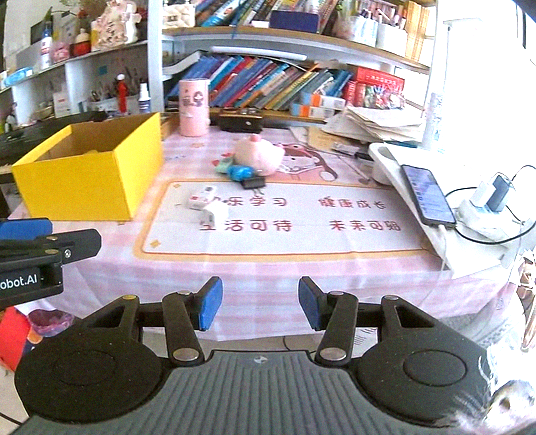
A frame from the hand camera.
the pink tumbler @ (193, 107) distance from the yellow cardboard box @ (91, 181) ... 40 cm
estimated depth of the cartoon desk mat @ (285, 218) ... 38 cm
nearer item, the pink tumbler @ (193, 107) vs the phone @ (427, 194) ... The phone
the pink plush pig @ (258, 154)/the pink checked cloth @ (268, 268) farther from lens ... The pink plush pig
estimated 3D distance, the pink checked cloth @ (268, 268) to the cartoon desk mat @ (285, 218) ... 11 cm
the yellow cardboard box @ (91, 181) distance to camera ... 30 cm
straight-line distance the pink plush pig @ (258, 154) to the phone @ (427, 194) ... 31 cm
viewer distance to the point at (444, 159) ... 50 cm
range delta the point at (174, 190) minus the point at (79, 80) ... -27 cm
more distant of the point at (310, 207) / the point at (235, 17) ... The point at (235, 17)
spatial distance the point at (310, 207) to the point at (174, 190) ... 24 cm
